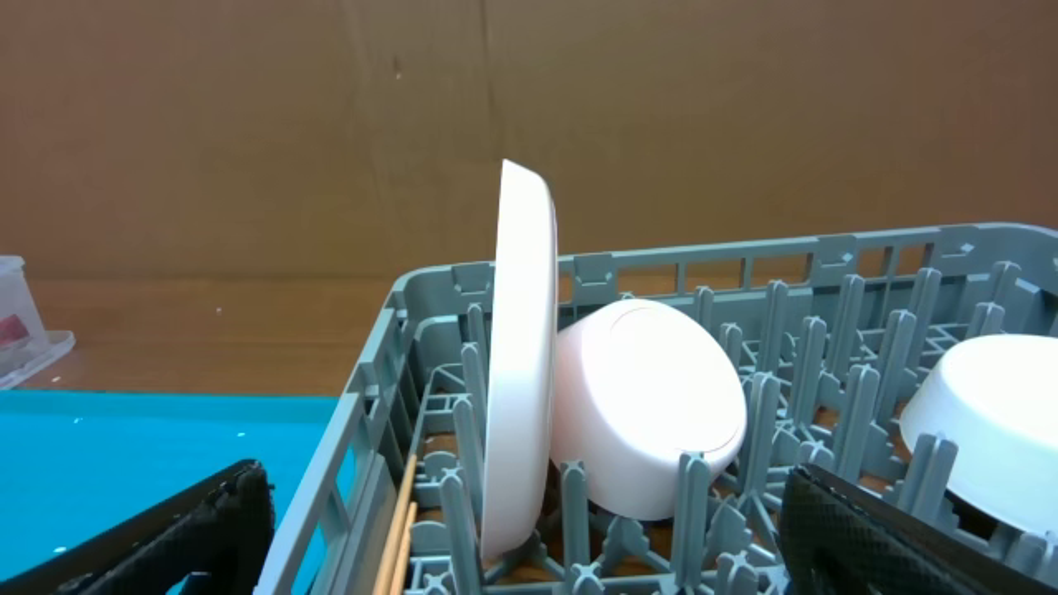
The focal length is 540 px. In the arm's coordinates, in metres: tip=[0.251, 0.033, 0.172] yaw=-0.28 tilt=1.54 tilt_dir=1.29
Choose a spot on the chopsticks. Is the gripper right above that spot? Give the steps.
Chopsticks: pixel (399, 526)
Going straight down, the gripper lands: below the image
Offset right in the image: about -0.081 m
Offset up in the image: about 0.133 m
Image right, in the arm's axes = (cos(yaw), sin(yaw)) = (cos(-0.28), sin(-0.28)) = (0.961, -0.276)
Image up, in the arm's axes = (-sin(yaw), cos(yaw)) = (0.276, 0.961)
Move = offset right * image right + offset up * image up = -0.081 * (0.961, -0.276) + 0.133 * (0.276, 0.961) = (-0.041, 0.150) m
Target = tip + move = (0.251, 0.033) + (-0.041, 0.150) = (0.210, 0.183) m
Length of the move = sqrt((-0.041)^2 + 0.150^2) = 0.156 m
Lined up (within 0.02 m)? 0.156 >= 0.02, so no
